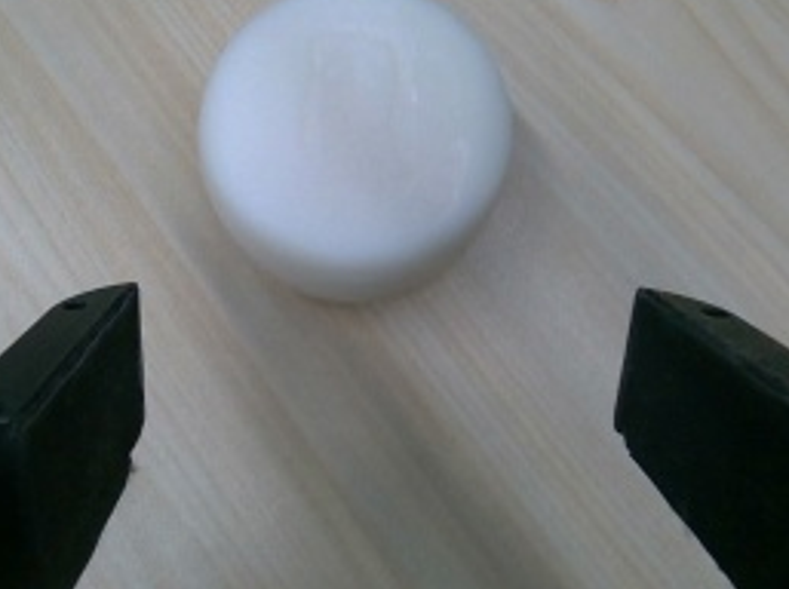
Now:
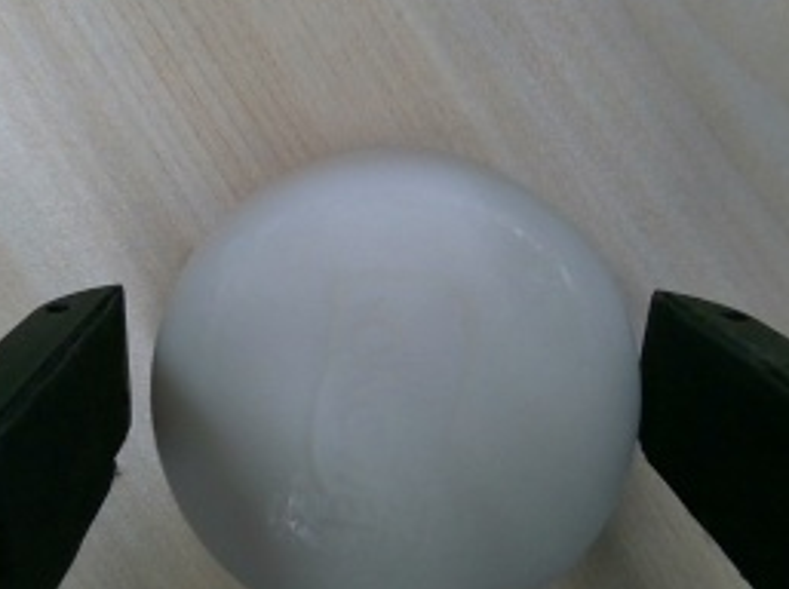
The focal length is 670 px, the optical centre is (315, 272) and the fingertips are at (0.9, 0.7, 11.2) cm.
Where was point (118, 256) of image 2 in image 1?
[165, 128]
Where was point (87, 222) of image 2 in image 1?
[143, 106]
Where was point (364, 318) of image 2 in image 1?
[331, 64]
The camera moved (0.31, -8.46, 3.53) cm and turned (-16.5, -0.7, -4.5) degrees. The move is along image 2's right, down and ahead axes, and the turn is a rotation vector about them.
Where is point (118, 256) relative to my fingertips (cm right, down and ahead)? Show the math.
In image 1: (165, 128)
Lens distortion: small
Corrected for the turn = (165, 128) rotated by (16.5, 0.7, 4.5) degrees = (178, -106)
Disparity in y = -106 − 256 = -362 px
Pixels from centre = -106 − 272 = -378 px
Depth = (focal length × move down − pixels from centre × move ahead) ÷ disparity = (670 × (-8.46) − (-378) × 3.53) ÷ (-362) = (-5668.2 − (-1334.34)) ÷ (-362) = -4333.86 ÷ (-362) = 12.0 cm
Right of the camera = (x − centre x) × depth ÷ focal length = (118 − 315) × 12.0 ÷ 670 = -3.5 cm
Down from the camera = (y − centre y) × depth ÷ focal length = (256 − 272) × 12.0 ÷ 670 = -0.3 cm
Offset = (right, down, depth) − fingertips = (-3.5, -0.3, 12.0) − (0.9, 0.7, 11.2) = (-4.4, -1.0, 0.8) cm
If I closed now, would that point be between the fingertips? maybe
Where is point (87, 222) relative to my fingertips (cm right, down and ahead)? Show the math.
In image 1: (143, 106)
Lens distortion: small
Corrected for the turn = (143, 106) rotated by (16.5, 0.7, 4.5) degrees = (154, -135)
Disparity in y = -135 − 222 = -357 px
Pixels from centre = -135 − 272 = -407 px
Depth = (focal length × move down − pixels from centre × move ahead) ÷ disparity = (670 × (-8.46) − (-407) × 3.53) ÷ (-357) = (-5668.2 − (-1436.71)) ÷ (-357) = -4231.49 ÷ (-357) = 11.9 cm
Right of the camera = (x − centre x) × depth ÷ focal length = (87 − 315) × 11.9 ÷ 670 = -4.0 cm
Down from the camera = (y − centre y) × depth ÷ focal length = (222 − 272) × 11.9 ÷ 670 = -0.9 cm
Offset = (right, down, depth) − fingertips = (-4.0, -0.9, 11.9) − (0.9, 0.7, 11.2) = (-4.9, -1.6, 0.7) cm
If I closed now, would that point be between the fingertips? maybe
